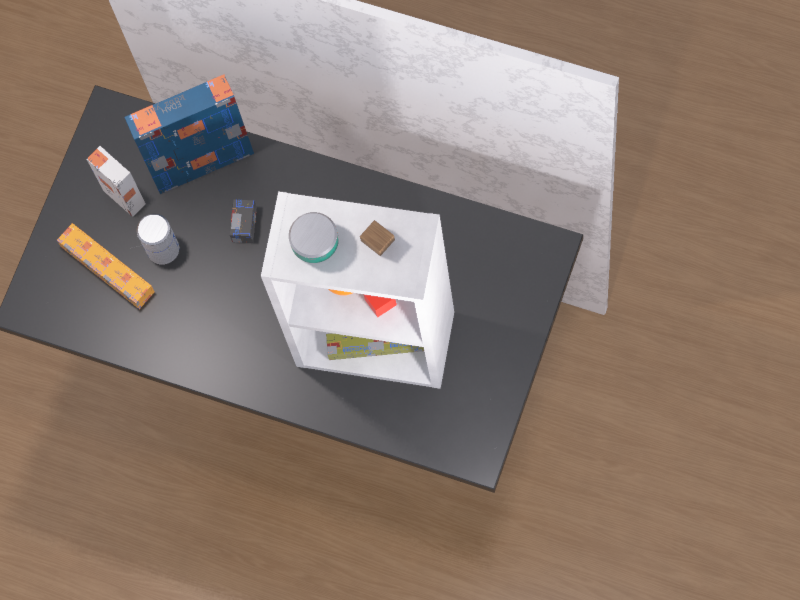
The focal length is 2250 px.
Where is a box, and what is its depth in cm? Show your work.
Pixel: (190, 134)
Edges: (142, 155), (239, 113)
Apparent size = √((239 − 142)² + (155 − 113)²) = 106 px
True size ≈ 20.6 cm
Distance = focal length × true size ÷ apparent size = 2250 × 20.6 ÷ 106 = 437.3 cm
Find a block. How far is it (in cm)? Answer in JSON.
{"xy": [377, 238], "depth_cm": 388.3}
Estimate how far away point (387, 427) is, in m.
4.360
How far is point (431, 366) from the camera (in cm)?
424.3
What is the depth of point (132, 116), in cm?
429.4
